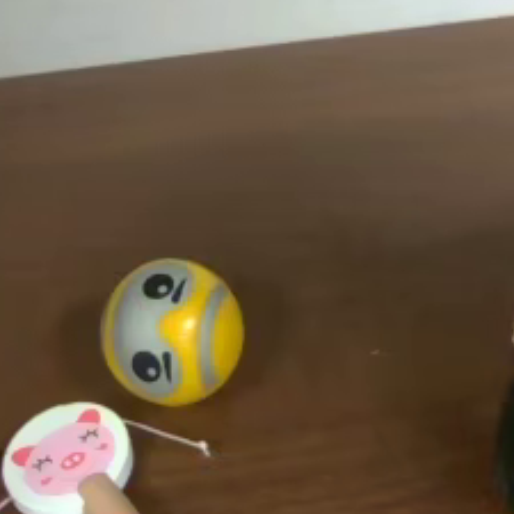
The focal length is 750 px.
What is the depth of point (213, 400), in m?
0.311
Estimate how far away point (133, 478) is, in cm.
28.3
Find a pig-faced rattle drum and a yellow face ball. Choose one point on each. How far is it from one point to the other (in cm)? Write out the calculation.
Pig-faced rattle drum: at (67, 460), depth ~ 28.1 cm
Yellow face ball: at (174, 314), depth ~ 28.1 cm
Difference across the image ~ 6.9 cm
Depth difference = 28.1 - 28.1 = 0.0 cm
Straight-line distance = sqrt(difference across the image**2 + depth difference**2) = sqrt(6.9**2 + 0.0**2) = 6.9 cm
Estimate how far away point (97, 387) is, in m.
0.325
